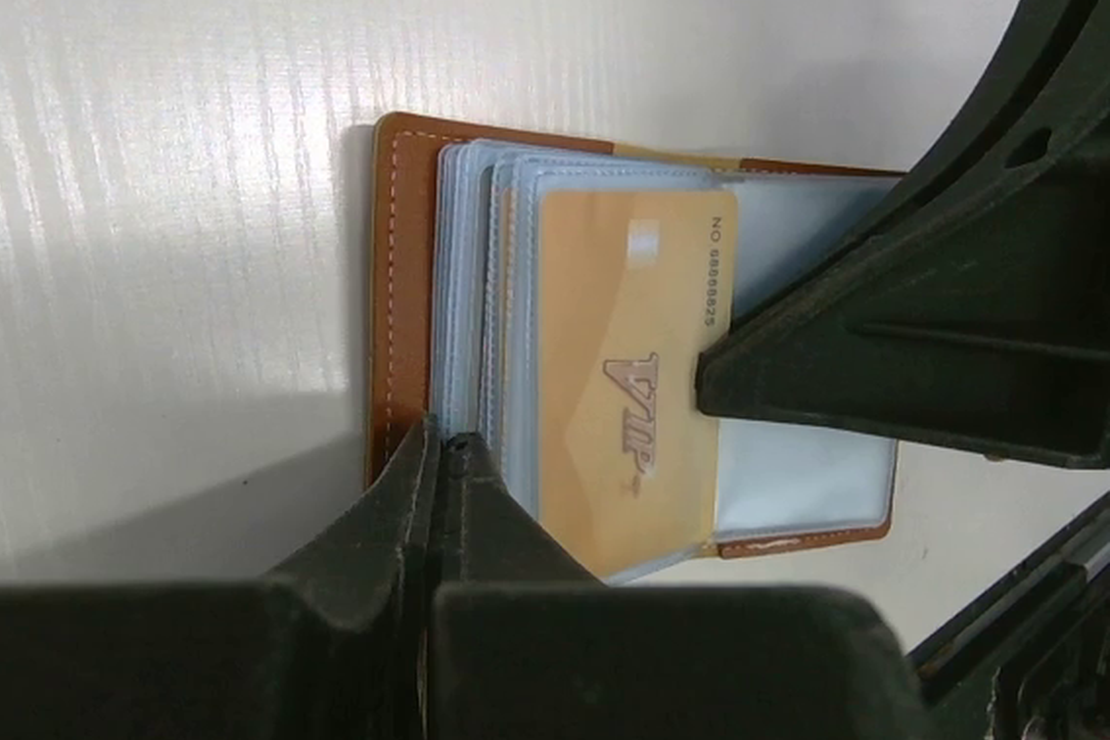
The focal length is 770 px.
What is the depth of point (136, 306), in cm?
12.5
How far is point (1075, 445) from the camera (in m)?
0.15
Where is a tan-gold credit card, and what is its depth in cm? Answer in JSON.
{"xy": [637, 265], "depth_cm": 16.4}
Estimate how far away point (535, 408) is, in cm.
15.6
